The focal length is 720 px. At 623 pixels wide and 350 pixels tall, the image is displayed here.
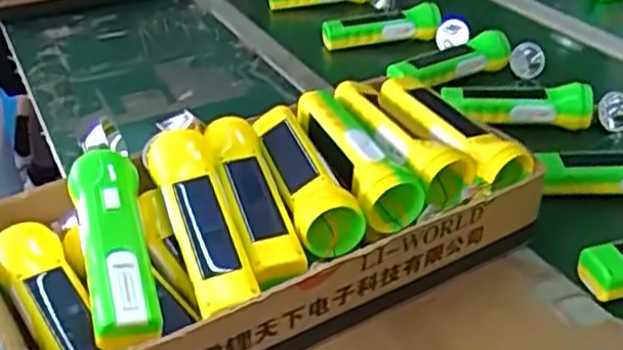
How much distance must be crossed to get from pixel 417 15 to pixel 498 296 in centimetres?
55.9

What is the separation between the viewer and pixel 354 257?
49.7cm

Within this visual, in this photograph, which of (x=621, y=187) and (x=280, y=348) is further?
(x=621, y=187)

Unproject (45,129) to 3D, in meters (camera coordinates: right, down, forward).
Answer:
(-0.292, -0.050, 0.794)

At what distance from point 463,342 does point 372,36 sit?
0.601m

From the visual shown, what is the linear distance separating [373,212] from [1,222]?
28.1 cm

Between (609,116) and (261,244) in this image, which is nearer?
(261,244)

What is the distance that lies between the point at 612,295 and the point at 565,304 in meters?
0.039

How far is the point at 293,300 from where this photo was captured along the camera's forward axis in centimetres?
48.3

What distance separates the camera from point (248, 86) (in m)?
0.921

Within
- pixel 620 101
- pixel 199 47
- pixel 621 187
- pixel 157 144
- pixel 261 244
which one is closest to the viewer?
pixel 261 244

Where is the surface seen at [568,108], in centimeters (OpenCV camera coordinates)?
(28.6, -7.4, 80.9)

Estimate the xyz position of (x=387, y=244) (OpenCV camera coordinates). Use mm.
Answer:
(54, 49, 511)

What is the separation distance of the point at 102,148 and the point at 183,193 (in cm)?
7.8

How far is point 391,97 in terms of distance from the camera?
68.5 cm

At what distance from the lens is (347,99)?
67.8 centimetres

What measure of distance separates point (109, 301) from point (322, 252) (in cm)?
16.1

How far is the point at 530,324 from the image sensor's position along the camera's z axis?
1.811ft

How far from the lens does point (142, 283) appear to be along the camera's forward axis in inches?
19.06

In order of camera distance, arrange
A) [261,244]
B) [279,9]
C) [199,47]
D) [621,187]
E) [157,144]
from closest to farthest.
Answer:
[261,244] < [157,144] < [621,187] < [199,47] < [279,9]

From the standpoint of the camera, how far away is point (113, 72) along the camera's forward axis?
952mm

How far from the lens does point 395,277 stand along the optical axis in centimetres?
54.1
